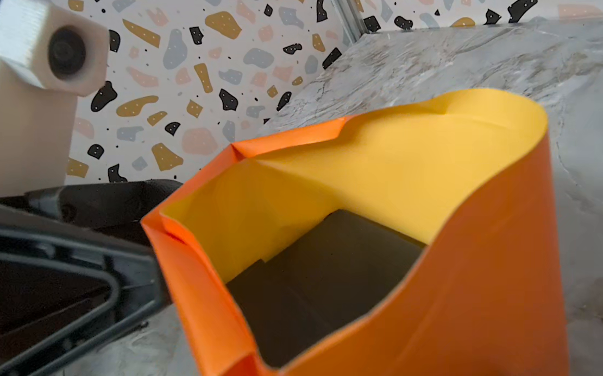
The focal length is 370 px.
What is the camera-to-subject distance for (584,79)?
341 mm

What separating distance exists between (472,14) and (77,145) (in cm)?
67.7

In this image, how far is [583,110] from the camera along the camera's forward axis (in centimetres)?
31.3

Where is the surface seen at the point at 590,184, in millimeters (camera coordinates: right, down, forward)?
(233, -3, 261)

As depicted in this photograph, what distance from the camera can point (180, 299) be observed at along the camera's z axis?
0.297ft

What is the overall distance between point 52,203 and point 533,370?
19.1cm

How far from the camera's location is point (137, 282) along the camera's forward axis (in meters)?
0.12

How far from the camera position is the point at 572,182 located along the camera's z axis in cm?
27.0

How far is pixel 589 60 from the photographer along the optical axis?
35.5 centimetres

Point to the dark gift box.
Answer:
[315, 285]

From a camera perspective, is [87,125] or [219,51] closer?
[87,125]

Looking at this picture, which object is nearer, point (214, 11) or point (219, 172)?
point (219, 172)

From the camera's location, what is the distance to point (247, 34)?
0.73 meters

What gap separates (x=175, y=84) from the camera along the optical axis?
27.34 inches

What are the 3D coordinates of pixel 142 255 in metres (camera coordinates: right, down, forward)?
(-0.046, 0.019, 0.117)

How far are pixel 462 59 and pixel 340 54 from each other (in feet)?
1.25

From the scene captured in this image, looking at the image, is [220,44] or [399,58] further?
[220,44]

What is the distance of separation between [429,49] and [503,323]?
56.3 cm
